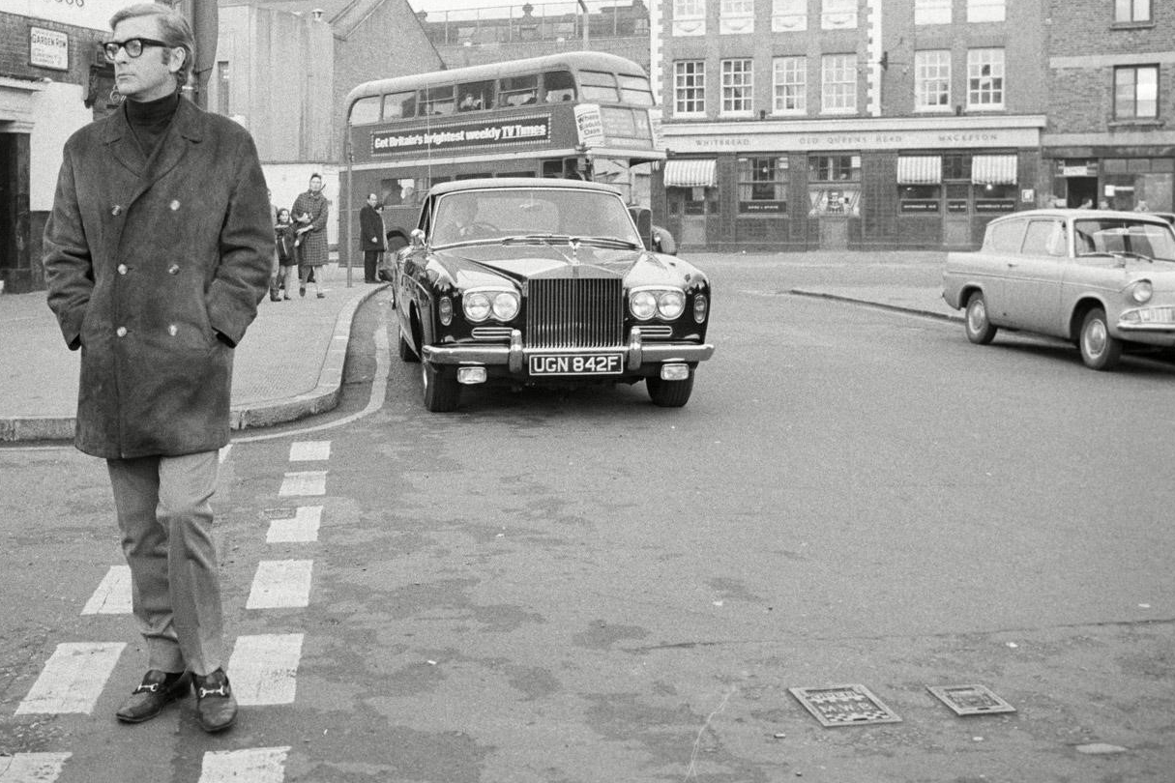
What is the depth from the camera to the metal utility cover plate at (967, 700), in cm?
400.8
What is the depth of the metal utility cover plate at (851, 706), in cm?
396.7
